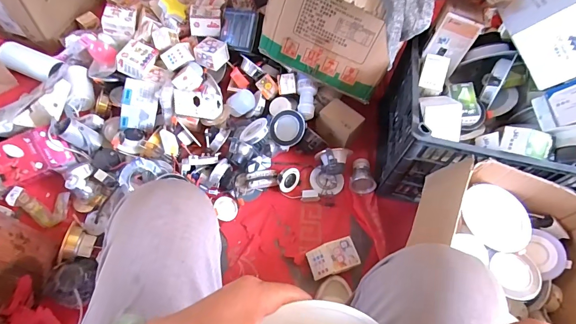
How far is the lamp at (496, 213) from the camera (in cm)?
71.3
